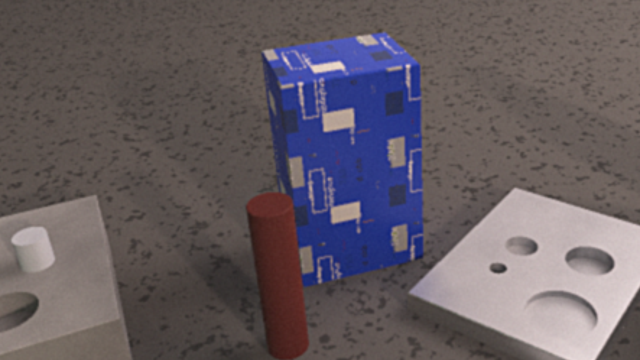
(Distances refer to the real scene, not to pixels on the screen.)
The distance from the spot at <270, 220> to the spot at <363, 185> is 7.7 cm.
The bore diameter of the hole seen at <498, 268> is 0.9 cm.
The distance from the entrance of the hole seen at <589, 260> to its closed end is 0.7 cm.
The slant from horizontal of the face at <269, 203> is 0 degrees.
